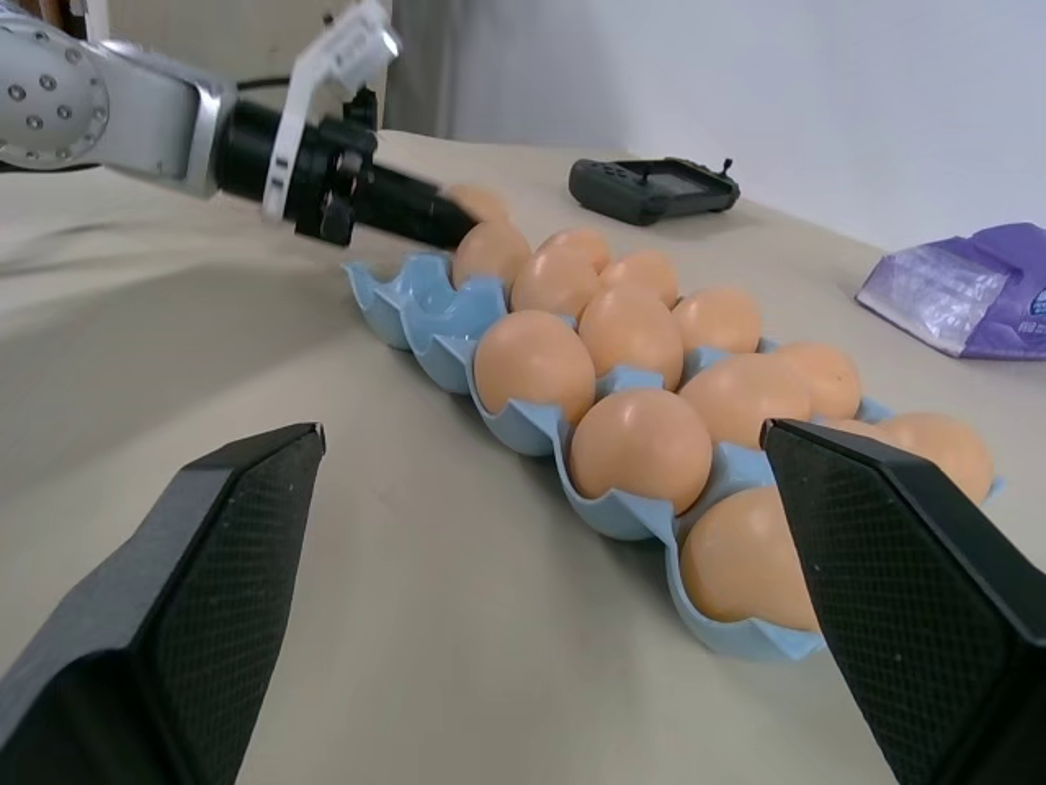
Input: how wide would u say the tan egg at (641, 442) is
Give it in mm.
Output: About 44 millimeters
Input: Report the depth value at the tan-orange egg at (531, 360). Give it in mm.
Output: About 227 millimeters
Input: In three-dimensional space, how far apart are the tan-orange egg at (531, 360) and the tan egg at (641, 442) (mm)?
Output: About 50 millimeters
